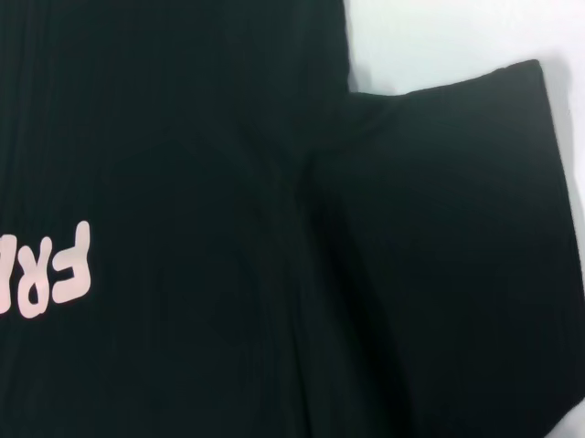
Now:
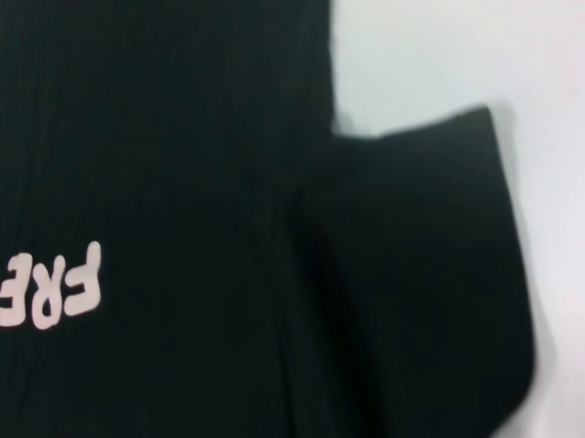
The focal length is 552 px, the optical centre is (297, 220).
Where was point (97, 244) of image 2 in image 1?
[86, 223]
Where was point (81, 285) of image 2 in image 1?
[70, 269]
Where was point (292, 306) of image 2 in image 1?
[306, 293]
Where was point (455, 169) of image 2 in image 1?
[498, 132]
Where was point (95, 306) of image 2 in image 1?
[85, 292]
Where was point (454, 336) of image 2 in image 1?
[500, 329]
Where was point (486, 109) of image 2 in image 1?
[536, 62]
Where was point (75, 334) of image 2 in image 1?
[64, 322]
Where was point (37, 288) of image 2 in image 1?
[22, 273]
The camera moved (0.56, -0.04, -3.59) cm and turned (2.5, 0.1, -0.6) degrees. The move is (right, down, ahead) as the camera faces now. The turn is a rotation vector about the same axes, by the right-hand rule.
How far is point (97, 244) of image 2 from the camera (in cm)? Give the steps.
In image 1: (86, 223)
Lens distortion: small
Corrected for the turn = (86, 223) rotated by (-2.5, -0.1, 0.6) degrees = (85, 245)
Parallax in x = 85 - 97 = -12 px
Pixels from centre = 85 - 297 = -212 px
Depth = (focal length * move right - pixels from centre * move ahead) / parallax = (552 * 0.56 - (-212) * (-3.59)) / (-12) = (309.12 - 761.08) / (-12) = -451.96 / (-12) = 37.7 cm
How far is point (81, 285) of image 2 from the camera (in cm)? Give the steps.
In image 1: (70, 269)
Lens distortion: small
Corrected for the turn = (70, 269) rotated by (-2.5, -0.1, 0.6) degrees = (67, 291)
Parallax in x = 67 - 81 = -14 px
Pixels from centre = 67 - 297 = -230 px
Depth = (focal length * move right - pixels from centre * move ahead) / parallax = (552 * 0.56 - (-230) * (-3.59)) / (-14) = (309.12 - 825.7) / (-14) = -516.58 / (-14) = 36.9 cm
